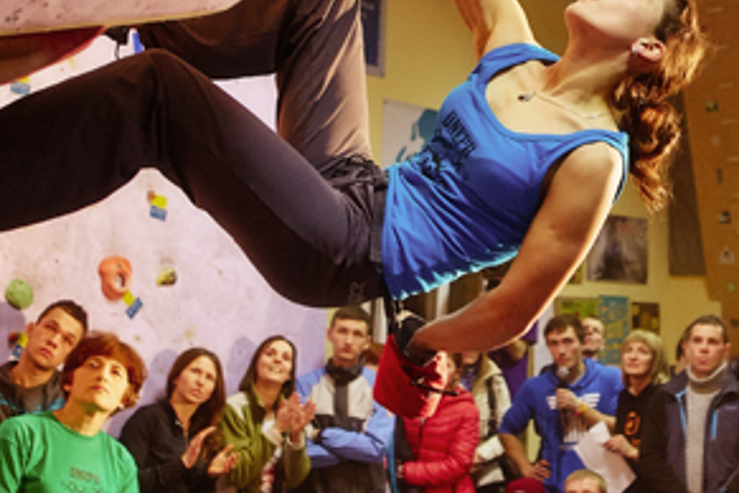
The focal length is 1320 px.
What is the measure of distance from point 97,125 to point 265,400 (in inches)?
150

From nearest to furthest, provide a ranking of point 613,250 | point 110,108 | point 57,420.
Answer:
point 110,108, point 57,420, point 613,250

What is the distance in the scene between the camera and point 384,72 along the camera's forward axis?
7675 millimetres

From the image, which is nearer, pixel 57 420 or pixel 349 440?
pixel 57 420

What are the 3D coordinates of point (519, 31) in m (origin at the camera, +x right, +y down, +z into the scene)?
(0.31, -0.44, 2.68)

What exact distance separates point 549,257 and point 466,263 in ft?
0.69

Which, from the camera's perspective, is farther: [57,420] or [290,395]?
[290,395]

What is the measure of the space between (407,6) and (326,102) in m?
5.61

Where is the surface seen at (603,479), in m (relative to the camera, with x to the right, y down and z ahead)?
(0.97, 0.96, 5.47)

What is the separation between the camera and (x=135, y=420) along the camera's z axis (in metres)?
5.53

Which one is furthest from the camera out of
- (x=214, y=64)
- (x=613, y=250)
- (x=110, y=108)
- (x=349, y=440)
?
(x=613, y=250)

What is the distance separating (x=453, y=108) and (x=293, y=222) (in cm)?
44

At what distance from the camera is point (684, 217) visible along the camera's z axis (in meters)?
10.4

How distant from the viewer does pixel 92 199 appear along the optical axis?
7.20 feet

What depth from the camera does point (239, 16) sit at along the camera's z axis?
2518 mm

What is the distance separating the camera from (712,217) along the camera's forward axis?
9.88 meters

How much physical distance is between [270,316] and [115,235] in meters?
0.98

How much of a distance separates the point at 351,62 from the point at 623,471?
12.0ft

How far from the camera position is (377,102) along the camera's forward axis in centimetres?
762

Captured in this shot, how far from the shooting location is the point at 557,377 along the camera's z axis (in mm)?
6245

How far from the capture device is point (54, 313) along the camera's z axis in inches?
201

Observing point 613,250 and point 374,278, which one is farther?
point 613,250

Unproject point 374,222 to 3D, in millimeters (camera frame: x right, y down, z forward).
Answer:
(11, -44, 2387)
